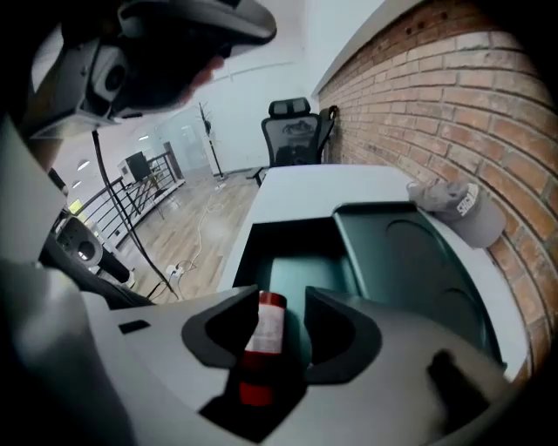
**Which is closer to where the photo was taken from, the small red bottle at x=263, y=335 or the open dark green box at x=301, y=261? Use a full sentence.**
Out of the small red bottle at x=263, y=335 and the open dark green box at x=301, y=261, closest to the camera is the small red bottle.

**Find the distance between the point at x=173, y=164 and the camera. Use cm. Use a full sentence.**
The point at x=173, y=164 has a depth from the camera of 296 centimetres.

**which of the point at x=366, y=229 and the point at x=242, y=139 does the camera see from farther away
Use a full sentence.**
Out of the point at x=366, y=229 and the point at x=242, y=139, the one further from the camera is the point at x=242, y=139.

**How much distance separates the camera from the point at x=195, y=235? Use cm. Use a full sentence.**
Seen from the camera, the point at x=195, y=235 lies at a depth of 148 centimetres.

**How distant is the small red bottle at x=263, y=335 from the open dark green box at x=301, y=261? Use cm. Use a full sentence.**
The segment joining the open dark green box at x=301, y=261 and the small red bottle at x=263, y=335 has a length of 12 centimetres.

